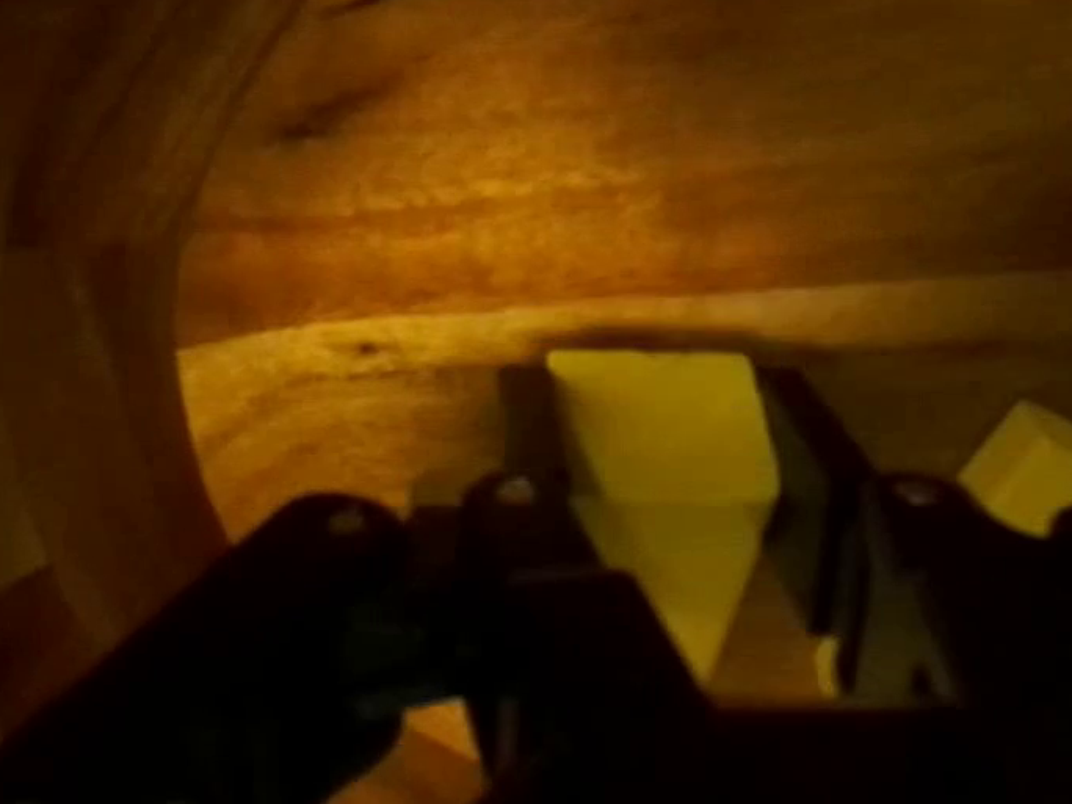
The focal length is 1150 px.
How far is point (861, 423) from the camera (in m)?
0.188
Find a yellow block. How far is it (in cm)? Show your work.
Pixel: (662, 409)
Opposite edges: (649, 353), (711, 671)
Apparent size = sqrt((711 - 649)^2 + (671 - 353)^2) = 324 px
Real size: about 5.1 cm
Depth = focal length * real size / apparent size = 1150 * 5.1 / 324 = 18.1 cm
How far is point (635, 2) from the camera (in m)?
0.160
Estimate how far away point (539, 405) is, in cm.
15.3
